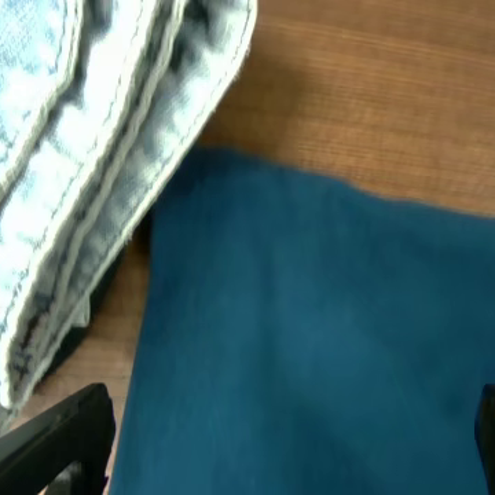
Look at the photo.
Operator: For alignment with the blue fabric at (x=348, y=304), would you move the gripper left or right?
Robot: right
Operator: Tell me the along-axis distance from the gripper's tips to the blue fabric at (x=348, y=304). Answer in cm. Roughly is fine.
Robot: around 10 centimeters
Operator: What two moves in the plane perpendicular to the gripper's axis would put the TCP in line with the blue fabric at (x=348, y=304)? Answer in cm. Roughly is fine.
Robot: right: 2 centimeters, then down: 4 centimeters
